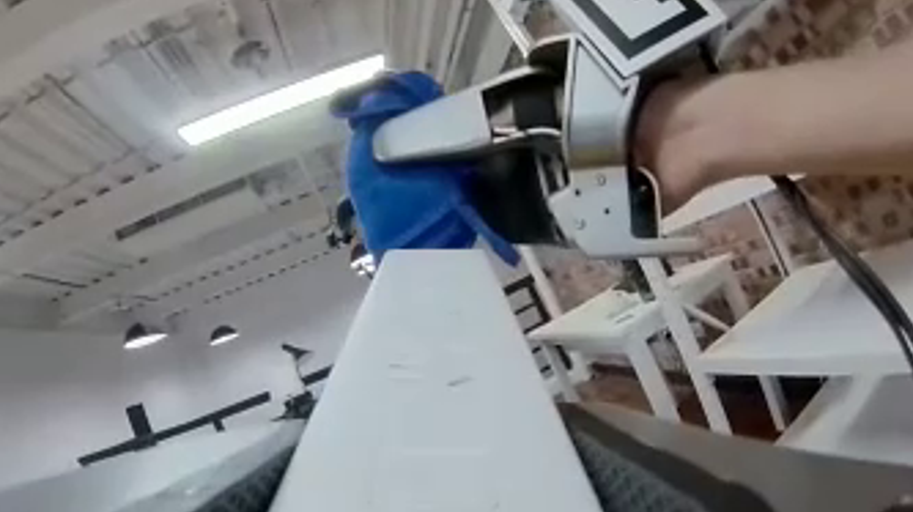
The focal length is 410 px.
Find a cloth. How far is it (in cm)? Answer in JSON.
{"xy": [401, 173], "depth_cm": 22.6}
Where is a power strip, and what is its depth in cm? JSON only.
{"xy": [431, 417], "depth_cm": 8.5}
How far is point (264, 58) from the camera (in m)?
1.800
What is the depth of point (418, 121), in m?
0.215
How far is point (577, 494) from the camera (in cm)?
6.1
